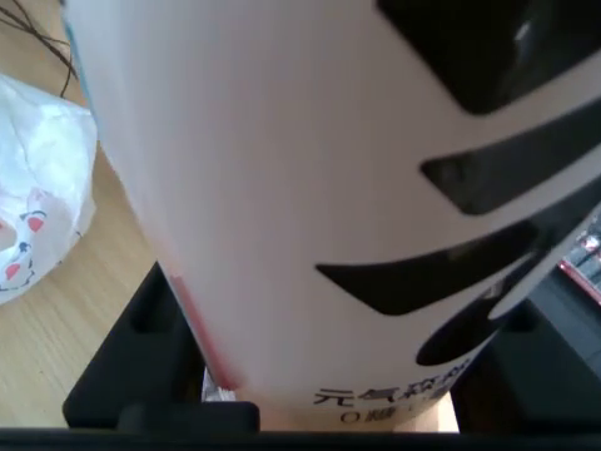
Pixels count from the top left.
> Please tell me the depth of the surface at column 74, row 330 as seen from the camera. A rough figure will do.
286 mm
> The surface at column 452, row 269 is how far from the camera? A rough figure will do.
54 mm
> The surface at column 99, row 311 to the surface at column 74, row 330, how far? A rough figure will do.
28 mm
> does the surface at column 33, row 82 sit further than 300 mm away from the lens
Write 1 for yes and 0 for no.
1
> Is the camera more than 100 mm away from the surface at column 398, row 345? Write 1 for yes and 0 for no.
0
> nearer the camera? the surface at column 467, row 393 or the surface at column 99, row 311
the surface at column 467, row 393
> Is the surface at column 178, row 285 at less than 110 mm from the camera? Write 1 for yes and 0 for no.
1
> Roughly how far is the surface at column 178, row 285 from the surface at column 33, row 82 in the actual scene? A rough figure will do.
544 mm
